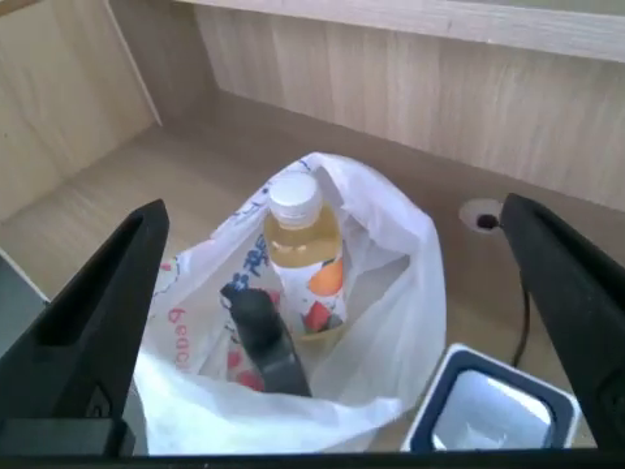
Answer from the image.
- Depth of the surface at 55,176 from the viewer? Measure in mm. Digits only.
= 684
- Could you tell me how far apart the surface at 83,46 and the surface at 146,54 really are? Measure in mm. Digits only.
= 99
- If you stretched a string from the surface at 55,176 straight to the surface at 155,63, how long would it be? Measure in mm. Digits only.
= 258
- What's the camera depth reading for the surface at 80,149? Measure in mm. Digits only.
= 694
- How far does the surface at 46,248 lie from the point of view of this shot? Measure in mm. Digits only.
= 581
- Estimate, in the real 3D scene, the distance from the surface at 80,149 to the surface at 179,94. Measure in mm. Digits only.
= 204
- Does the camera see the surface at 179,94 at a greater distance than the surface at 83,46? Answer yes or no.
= yes
